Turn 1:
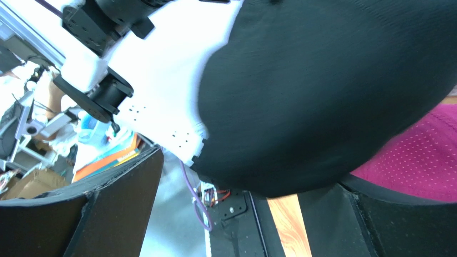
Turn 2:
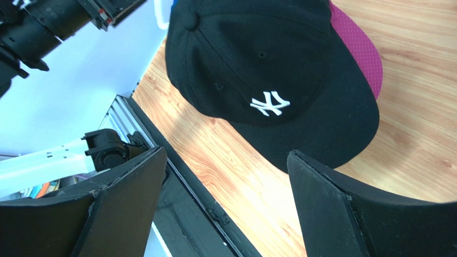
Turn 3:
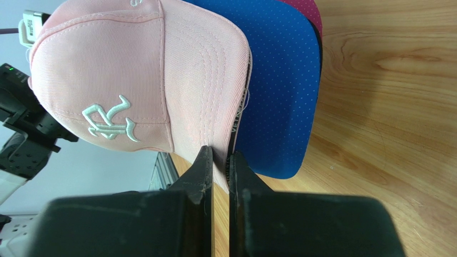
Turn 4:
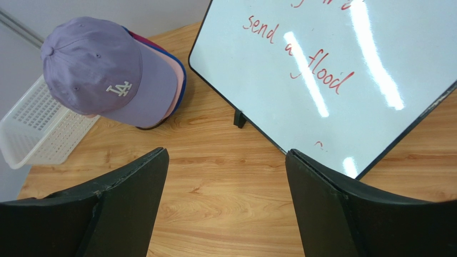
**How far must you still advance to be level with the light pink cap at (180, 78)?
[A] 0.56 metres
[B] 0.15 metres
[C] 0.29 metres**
C

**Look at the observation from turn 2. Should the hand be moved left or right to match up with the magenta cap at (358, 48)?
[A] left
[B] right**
B

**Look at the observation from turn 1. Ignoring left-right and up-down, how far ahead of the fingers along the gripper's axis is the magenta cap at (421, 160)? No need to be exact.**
0.03 metres.

